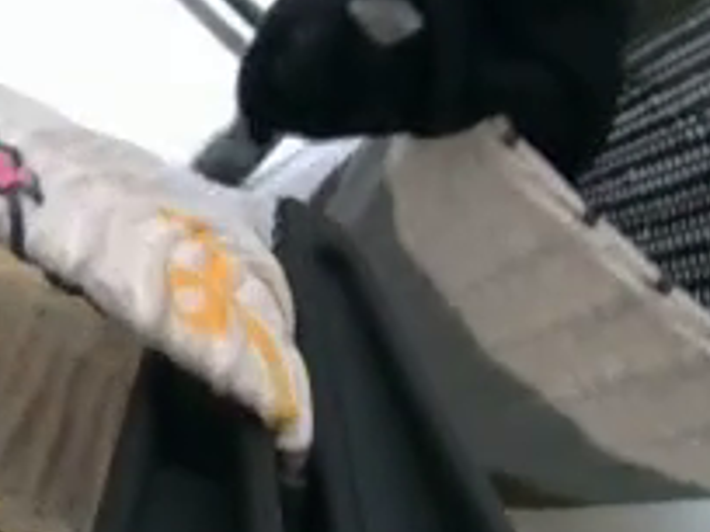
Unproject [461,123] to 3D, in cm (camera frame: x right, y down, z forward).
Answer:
(4.2, -6.0, 48.6)

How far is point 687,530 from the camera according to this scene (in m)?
1.050

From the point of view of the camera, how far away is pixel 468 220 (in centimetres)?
55.1

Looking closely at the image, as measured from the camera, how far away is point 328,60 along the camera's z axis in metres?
0.506

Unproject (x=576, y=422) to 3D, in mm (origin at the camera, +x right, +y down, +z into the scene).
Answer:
(113, 83, 623)

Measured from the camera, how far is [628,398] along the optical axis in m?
0.570

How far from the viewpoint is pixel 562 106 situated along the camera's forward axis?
1.640 ft

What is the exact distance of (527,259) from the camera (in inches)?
21.18

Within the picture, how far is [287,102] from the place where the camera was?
53.9cm

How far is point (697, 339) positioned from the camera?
0.503 meters

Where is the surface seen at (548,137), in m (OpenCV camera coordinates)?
(0.082, -0.057, 0.516)

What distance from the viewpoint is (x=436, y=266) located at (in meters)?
0.601
